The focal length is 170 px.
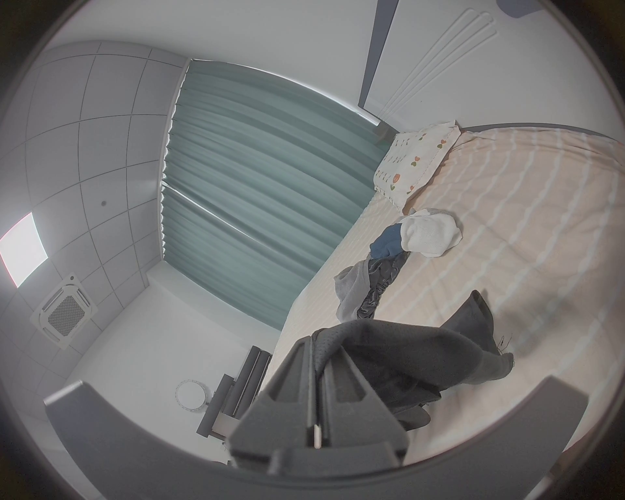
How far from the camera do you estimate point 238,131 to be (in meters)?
1.426

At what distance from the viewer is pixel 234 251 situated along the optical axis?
221.4cm

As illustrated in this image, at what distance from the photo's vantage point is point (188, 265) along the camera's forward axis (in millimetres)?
2606

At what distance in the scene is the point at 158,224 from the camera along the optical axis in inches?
87.12

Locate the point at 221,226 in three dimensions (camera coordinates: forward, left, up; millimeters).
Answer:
(2038, 1179, 316)

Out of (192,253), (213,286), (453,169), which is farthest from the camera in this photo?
(213,286)

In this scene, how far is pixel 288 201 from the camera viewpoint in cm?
173.2

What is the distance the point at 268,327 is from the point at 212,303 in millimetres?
1147

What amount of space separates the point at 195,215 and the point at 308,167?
168.2 cm

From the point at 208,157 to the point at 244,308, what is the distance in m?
2.486

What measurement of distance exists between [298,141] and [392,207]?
3.750 feet

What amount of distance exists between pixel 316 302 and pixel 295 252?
38.00 inches

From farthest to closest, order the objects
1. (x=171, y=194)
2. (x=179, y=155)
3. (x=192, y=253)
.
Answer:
(x=192, y=253) > (x=171, y=194) > (x=179, y=155)

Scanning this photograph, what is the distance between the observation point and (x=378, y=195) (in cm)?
111.7

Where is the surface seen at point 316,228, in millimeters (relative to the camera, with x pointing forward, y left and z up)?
(1827, -51, 241)

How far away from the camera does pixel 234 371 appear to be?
229.6 cm

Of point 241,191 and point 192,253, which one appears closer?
point 241,191

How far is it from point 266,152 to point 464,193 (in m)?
1.654

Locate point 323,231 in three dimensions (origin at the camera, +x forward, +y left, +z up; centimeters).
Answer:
(183.3, -12.6, 20.7)

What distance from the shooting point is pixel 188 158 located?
1.631 metres

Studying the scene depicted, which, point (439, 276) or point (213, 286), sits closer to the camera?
point (439, 276)

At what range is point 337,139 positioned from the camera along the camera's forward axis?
4.459ft
